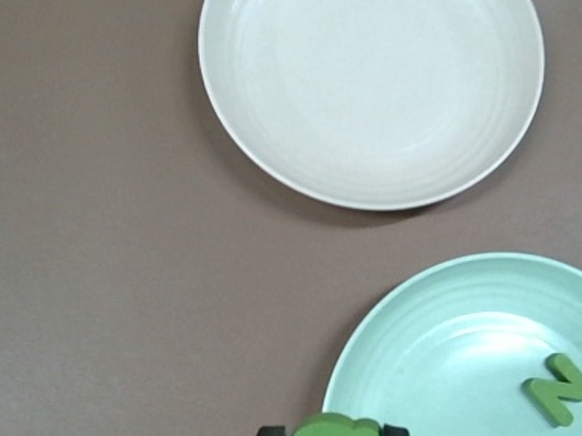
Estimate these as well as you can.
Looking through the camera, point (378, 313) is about 30.1 centimeters away.
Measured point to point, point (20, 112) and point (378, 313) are 23.2 centimeters apart.
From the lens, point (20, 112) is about 36.2 centimeters away.
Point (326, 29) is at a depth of 36.8 centimeters.
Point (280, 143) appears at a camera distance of 34.3 centimeters.
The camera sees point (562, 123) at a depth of 35.6 centimeters.
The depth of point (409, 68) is 36.2 centimeters.
